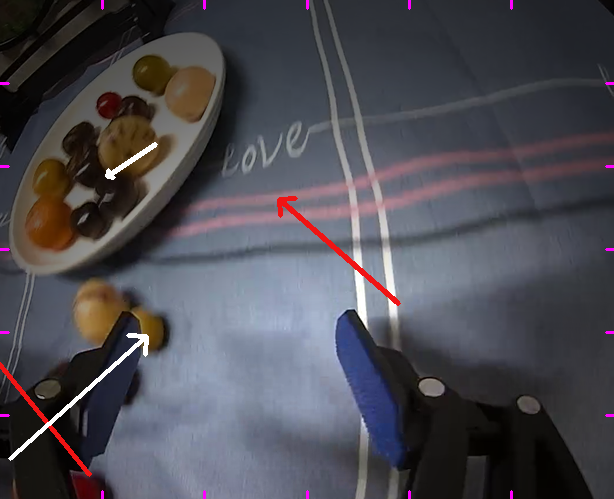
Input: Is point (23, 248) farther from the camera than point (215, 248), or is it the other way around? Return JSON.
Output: {"result": "point (23, 248)"}
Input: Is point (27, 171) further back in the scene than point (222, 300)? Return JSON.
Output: {"result": true}
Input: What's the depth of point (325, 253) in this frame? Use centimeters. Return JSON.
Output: {"result_cm": 17.1}
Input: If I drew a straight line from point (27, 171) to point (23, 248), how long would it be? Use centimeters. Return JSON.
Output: {"result_cm": 11.4}
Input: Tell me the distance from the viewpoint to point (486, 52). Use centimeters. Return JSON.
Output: {"result_cm": 17.3}
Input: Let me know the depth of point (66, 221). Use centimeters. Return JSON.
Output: {"result_cm": 23.4}
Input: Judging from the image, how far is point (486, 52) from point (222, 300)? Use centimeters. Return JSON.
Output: {"result_cm": 21.1}
